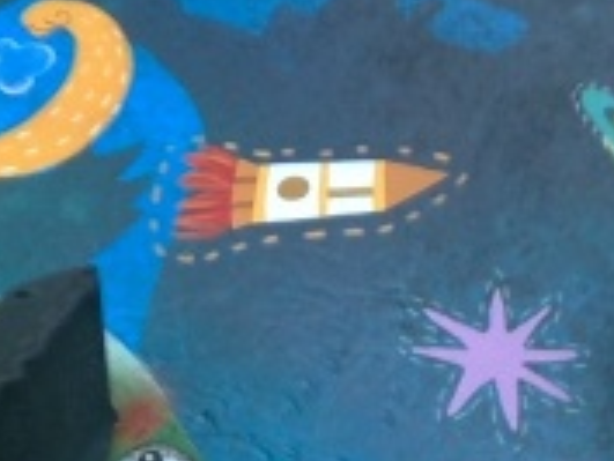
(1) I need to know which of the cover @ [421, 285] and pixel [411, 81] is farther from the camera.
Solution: Pixel [411, 81]
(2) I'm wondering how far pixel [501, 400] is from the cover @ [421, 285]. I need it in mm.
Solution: Approximately 20 mm
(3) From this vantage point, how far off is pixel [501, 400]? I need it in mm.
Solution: Approximately 102 mm
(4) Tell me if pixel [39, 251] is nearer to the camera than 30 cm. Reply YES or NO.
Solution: YES
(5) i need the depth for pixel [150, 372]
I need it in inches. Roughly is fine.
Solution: Approximately 4 in
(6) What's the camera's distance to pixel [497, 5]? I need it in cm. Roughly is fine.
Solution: Approximately 14 cm
